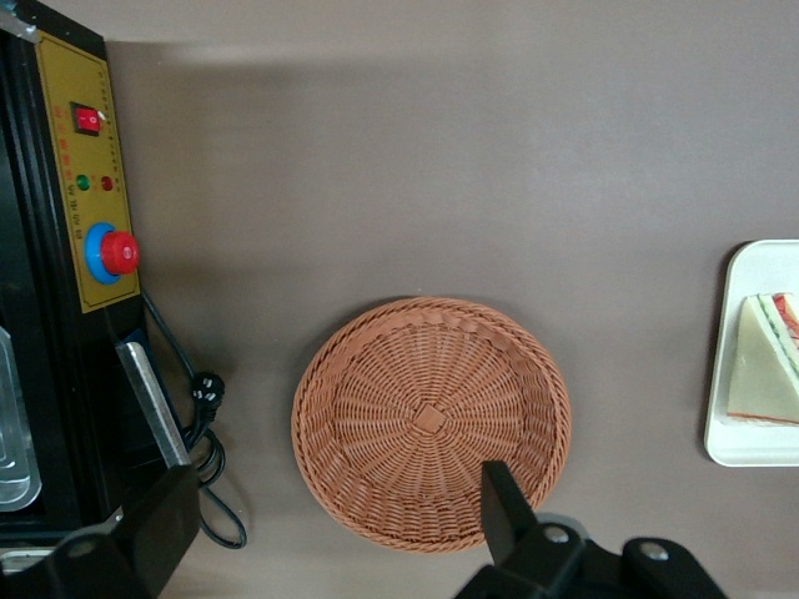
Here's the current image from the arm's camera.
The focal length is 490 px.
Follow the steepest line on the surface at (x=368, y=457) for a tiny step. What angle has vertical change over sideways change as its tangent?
Roughly 2°.
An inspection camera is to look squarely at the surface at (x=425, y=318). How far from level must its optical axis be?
Roughly 41°.
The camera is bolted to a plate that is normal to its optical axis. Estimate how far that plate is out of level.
Roughly 12°.
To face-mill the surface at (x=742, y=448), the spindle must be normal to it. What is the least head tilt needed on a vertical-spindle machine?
Roughly 1°.
